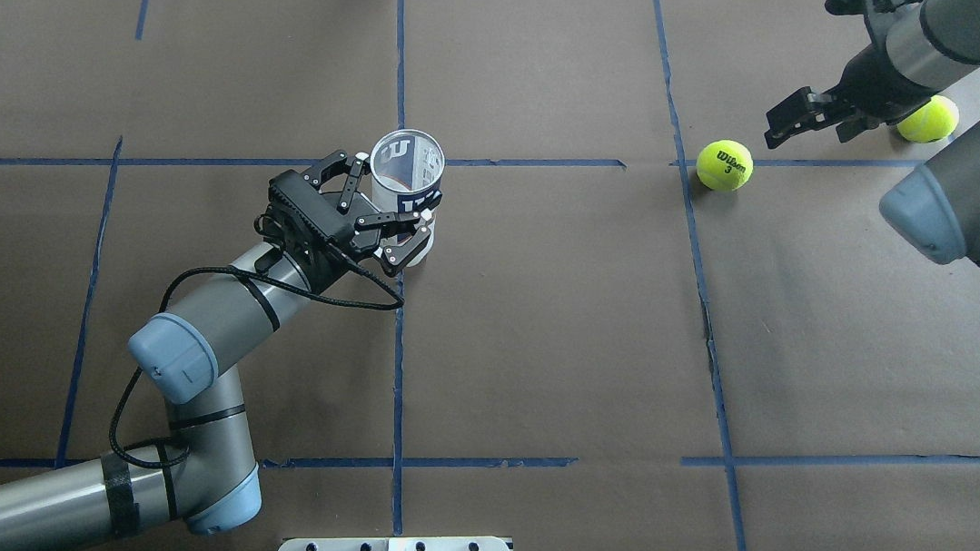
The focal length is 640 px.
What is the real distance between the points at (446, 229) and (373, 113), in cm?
21.0
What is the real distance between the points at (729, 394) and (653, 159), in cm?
33.1
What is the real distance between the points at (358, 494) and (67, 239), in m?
0.51
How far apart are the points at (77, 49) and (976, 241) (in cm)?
110.6
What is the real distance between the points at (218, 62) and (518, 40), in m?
0.46
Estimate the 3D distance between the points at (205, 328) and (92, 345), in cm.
35.6
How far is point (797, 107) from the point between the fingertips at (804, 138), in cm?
11.3
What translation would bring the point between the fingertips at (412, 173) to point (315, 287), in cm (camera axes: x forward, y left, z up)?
-9.7, 9.0, -11.6
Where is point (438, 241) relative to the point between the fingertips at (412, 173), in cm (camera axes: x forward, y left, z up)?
16.5, -3.4, -7.5
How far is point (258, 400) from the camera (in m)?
0.78
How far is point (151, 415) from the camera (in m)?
0.77
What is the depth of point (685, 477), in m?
0.75
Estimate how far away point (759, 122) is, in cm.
92.7
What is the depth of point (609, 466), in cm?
75.9
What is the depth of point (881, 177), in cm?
89.5
